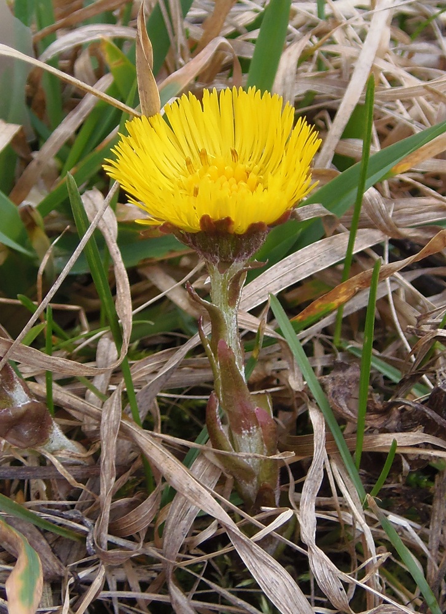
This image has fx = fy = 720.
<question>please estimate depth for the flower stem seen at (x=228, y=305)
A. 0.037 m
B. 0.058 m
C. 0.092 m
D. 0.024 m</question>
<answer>C</answer>
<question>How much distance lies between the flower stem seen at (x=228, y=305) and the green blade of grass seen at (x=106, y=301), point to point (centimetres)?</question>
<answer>1.8 cm</answer>
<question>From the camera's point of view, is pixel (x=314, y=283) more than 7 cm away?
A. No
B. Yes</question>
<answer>B</answer>
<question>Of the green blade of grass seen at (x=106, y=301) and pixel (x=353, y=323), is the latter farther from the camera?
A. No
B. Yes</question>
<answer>B</answer>
